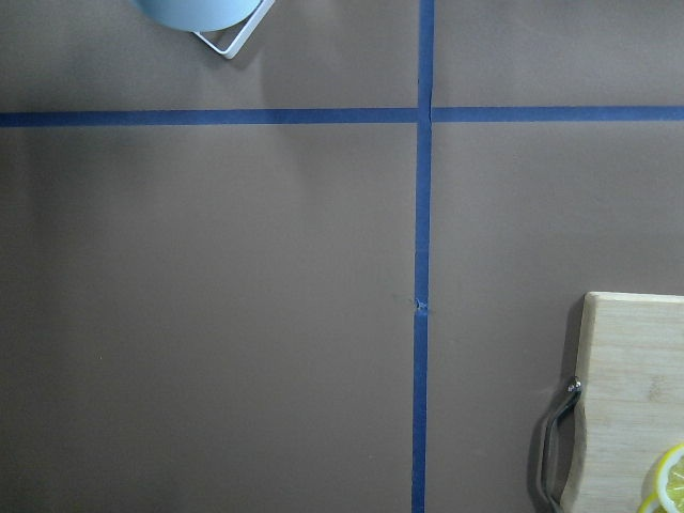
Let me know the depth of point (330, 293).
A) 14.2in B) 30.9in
A) 14.2in

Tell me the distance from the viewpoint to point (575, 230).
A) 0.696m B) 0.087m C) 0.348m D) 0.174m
C) 0.348m

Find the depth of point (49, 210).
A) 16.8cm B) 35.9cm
B) 35.9cm

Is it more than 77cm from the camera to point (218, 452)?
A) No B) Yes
A) No

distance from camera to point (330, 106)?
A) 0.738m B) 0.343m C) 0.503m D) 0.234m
B) 0.343m

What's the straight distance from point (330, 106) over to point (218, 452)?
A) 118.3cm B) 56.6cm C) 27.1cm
C) 27.1cm

